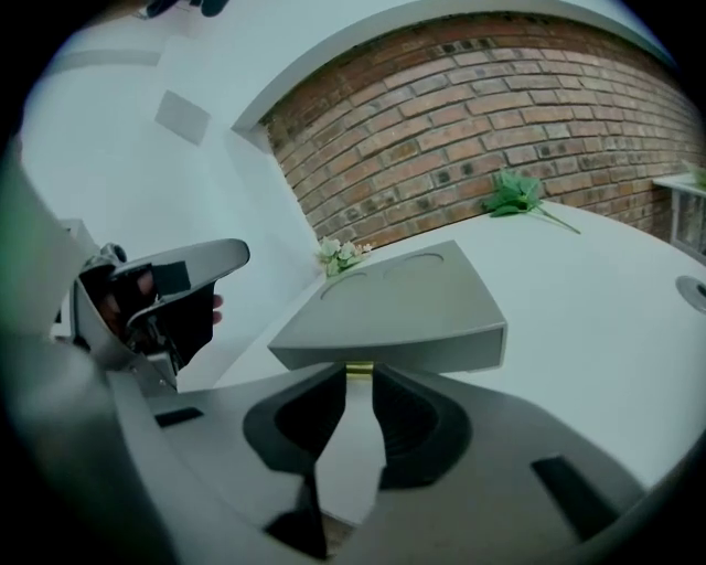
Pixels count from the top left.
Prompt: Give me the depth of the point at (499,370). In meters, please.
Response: 0.098 meters

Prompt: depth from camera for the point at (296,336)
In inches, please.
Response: 7.1 inches

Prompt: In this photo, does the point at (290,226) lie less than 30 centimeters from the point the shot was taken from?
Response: no

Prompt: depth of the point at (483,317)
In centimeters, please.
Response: 9.5 centimeters

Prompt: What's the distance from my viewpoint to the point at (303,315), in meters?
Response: 0.224 meters

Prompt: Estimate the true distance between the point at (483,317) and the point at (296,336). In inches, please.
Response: 7.2 inches

